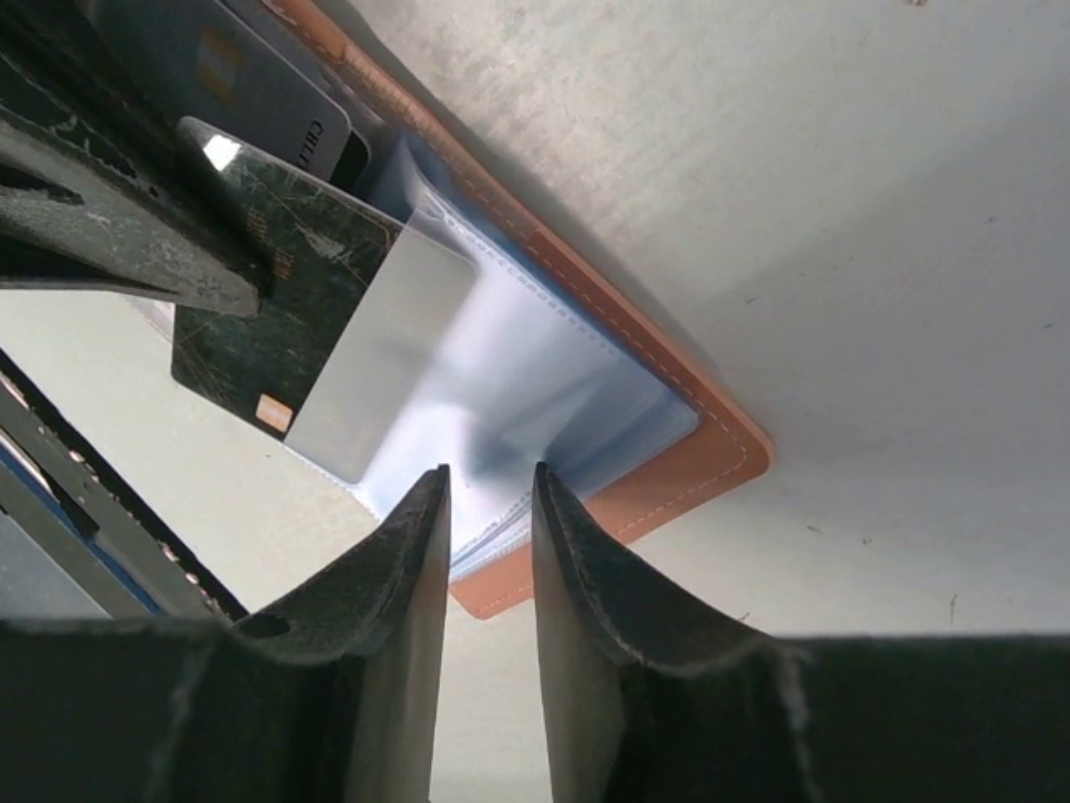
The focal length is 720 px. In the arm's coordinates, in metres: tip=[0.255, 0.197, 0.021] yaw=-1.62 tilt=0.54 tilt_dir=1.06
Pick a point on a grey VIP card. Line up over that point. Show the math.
Grey VIP card: pixel (208, 67)
Going straight down, the gripper lands at: (497, 474)
Gap right in the picture ≈ -0.059 m
Gap up in the picture ≈ 0.073 m
Picture right, in the arm's axes = (cos(yaw), sin(yaw)) = (cos(-1.62), sin(-1.62)) = (-0.049, -0.999)
Picture up, in the arm's axes = (-sin(yaw), cos(yaw)) = (0.999, -0.049)
Move = gap right * picture right + gap up * picture up = -0.059 * (-0.049, -0.999) + 0.073 * (0.999, -0.049) = (0.076, 0.055) m
Goal = tip + move = (0.255, 0.197) + (0.076, 0.055) = (0.331, 0.252) m
Distance to move = sqrt(0.076^2 + 0.055^2) = 0.094 m
Already lined up (within 0.02 m)? 0.094 >= 0.02, so no
